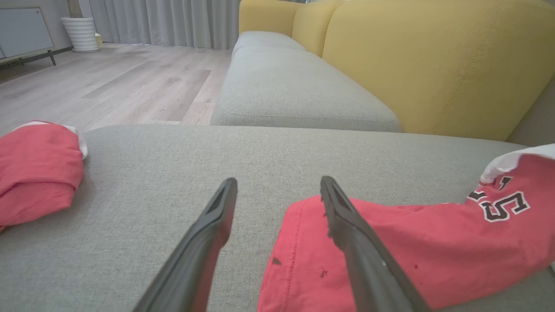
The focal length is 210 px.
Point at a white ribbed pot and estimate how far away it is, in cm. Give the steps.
Position in the image: (79, 26)
Edges: (69, 36), (95, 31)
Apparent size = √((95 − 69)² + (36 − 31)²) = 26 px
Actual size ≈ 29.2 cm
Depth = focal length × actual size ÷ apparent size = 210 × 29.2 ÷ 26 = 235.8 cm
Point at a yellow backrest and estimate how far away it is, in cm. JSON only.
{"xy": [452, 57], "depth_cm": 51.8}
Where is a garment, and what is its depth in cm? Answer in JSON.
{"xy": [43, 148], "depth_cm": 20.4}
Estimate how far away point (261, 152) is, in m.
0.320
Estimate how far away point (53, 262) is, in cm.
16.6
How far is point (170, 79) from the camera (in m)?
1.832
